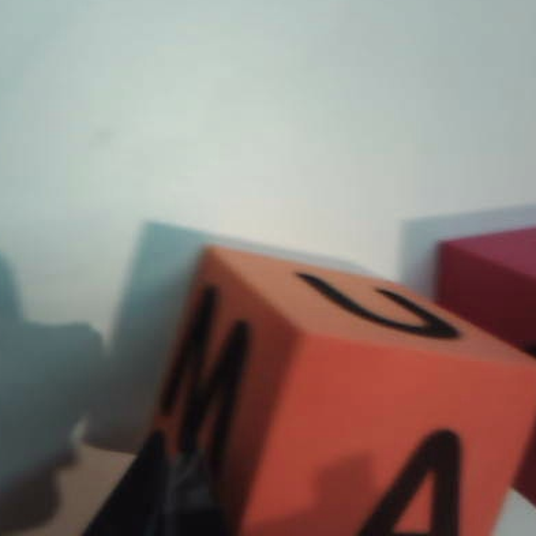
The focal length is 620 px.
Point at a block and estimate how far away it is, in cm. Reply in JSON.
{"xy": [345, 407], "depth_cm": 9.6}
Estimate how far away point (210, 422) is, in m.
0.11
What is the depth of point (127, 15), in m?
0.12
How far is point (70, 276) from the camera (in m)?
0.13
